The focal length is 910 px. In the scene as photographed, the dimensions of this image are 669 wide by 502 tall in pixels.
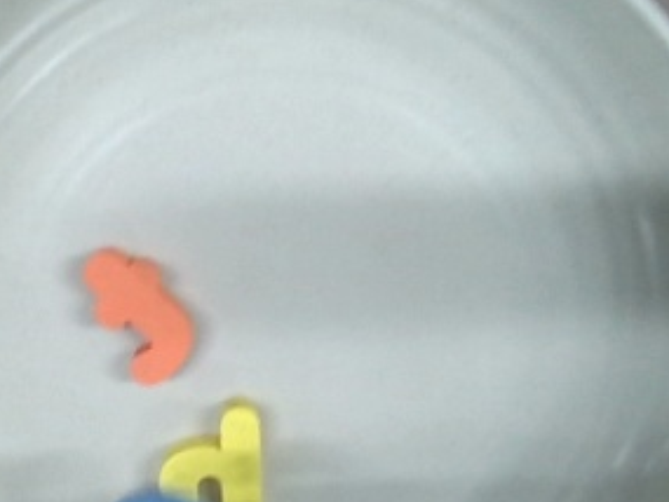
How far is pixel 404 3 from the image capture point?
0.634 ft

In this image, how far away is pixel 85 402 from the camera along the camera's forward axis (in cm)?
20.1

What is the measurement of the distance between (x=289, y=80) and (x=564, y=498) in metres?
0.115

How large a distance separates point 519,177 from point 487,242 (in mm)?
16

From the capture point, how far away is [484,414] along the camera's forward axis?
0.708ft

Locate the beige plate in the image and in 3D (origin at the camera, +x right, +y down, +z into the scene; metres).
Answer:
(435, 26), at (0.020, -0.046, 0.196)

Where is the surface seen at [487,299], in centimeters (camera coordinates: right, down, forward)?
(3.3, 1.1, 21.1)

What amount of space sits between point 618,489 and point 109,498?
0.116 m

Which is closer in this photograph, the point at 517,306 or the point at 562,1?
the point at 562,1

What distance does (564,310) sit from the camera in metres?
0.213

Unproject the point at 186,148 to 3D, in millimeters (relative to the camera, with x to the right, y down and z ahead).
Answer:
(-32, -22, 195)

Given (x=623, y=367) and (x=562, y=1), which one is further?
(x=623, y=367)

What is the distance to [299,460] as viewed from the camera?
0.693ft

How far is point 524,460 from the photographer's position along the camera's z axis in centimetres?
21.8

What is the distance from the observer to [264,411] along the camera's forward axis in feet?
0.682

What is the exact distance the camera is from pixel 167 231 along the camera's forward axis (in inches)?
7.78

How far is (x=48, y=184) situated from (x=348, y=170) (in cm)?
6.5
